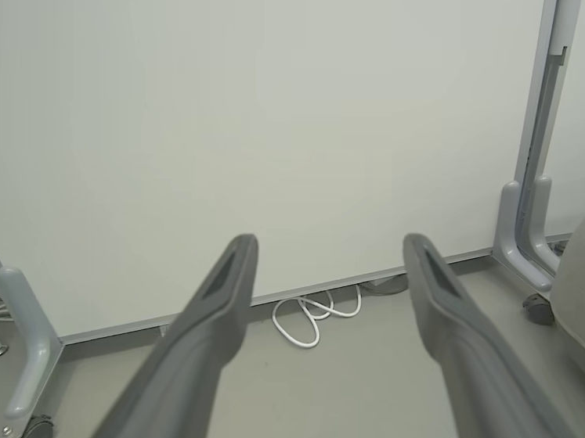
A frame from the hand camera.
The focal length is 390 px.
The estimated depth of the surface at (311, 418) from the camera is six hundred twenty-six millimetres.
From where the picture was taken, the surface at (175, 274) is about seven hundred forty-one millimetres away.
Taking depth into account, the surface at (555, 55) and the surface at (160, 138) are seven hundred thirteen millimetres apart.
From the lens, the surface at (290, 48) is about five hundred eighty-six millimetres away.
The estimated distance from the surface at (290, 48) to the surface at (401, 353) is five hundred seventy-two millimetres.
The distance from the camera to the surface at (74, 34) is five hundred forty-five millimetres.
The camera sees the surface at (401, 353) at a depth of seven hundred ten millimetres.
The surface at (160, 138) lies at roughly six hundred twenty-three millimetres from the camera.
